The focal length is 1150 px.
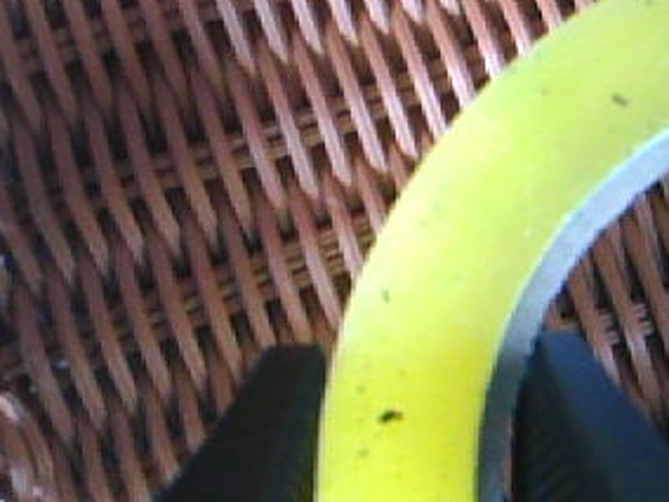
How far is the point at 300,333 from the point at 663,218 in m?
0.059

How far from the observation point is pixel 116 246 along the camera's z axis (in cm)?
18.6

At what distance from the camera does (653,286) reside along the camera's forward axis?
0.177 meters

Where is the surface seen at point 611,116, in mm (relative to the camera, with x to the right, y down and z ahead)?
(24, -12, 100)

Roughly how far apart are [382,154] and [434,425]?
8.6 cm

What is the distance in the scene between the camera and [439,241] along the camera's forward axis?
3.96 inches

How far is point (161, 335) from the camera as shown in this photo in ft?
0.611

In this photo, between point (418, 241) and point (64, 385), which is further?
point (64, 385)

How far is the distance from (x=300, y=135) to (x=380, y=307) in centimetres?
8.5

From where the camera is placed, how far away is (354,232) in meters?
0.182

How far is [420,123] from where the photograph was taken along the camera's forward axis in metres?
0.181

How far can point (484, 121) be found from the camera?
10.1 centimetres

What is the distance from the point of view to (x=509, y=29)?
0.179 m

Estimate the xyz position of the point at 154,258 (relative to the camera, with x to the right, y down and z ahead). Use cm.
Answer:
(-2.8, 0.1, 18.5)

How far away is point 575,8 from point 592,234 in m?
0.087

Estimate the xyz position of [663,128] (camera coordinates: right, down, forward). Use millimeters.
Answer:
(29, -11, 99)

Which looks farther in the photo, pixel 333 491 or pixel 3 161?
pixel 3 161

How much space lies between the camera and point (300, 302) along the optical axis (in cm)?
18.2
